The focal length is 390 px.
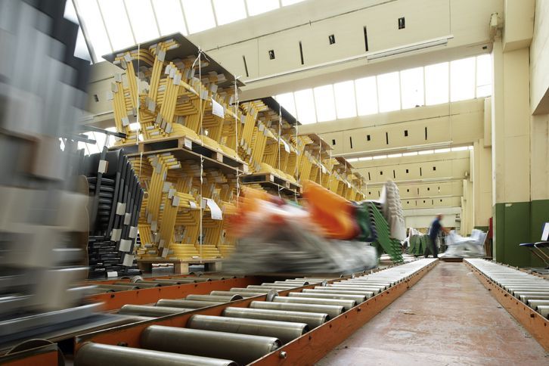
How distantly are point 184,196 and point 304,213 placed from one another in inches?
91.4

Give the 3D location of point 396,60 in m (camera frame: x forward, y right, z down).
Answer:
(9.98, 3.13, -3.13)

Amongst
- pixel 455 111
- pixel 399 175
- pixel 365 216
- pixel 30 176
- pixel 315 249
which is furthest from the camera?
pixel 399 175

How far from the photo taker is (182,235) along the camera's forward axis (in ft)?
24.5

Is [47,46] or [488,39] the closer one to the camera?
[47,46]

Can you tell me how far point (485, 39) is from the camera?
9484mm

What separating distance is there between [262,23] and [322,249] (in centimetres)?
811

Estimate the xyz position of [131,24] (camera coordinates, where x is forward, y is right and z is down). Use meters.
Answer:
(14.68, -5.40, -5.97)

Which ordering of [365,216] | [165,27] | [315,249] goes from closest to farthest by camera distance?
[315,249], [365,216], [165,27]

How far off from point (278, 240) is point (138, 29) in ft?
42.1

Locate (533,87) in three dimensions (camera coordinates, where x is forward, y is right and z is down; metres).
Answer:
(9.09, 6.04, -2.23)

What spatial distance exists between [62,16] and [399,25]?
9.79 m

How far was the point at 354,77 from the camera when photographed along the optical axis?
10883 millimetres

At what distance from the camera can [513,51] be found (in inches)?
383

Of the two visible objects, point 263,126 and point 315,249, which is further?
point 263,126

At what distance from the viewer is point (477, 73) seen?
17000mm

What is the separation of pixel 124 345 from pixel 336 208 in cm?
398

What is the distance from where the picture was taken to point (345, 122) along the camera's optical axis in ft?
58.3

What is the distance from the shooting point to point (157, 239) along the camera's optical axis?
6309 mm

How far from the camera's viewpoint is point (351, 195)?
20.2 metres

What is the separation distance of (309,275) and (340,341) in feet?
8.84

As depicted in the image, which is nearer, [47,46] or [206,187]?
[47,46]

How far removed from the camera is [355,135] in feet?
57.9
